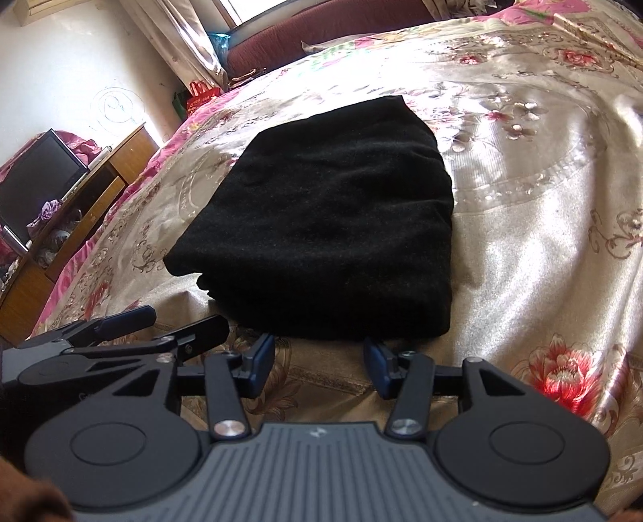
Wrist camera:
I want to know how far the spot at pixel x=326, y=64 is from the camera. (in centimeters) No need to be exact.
79 cm
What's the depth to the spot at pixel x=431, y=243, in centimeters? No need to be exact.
17 cm
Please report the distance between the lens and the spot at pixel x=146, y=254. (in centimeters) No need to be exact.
42 cm
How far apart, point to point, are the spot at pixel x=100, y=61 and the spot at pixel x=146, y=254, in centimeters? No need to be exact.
223 cm
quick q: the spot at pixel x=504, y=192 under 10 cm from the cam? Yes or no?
no
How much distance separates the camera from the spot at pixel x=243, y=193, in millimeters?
262 mm
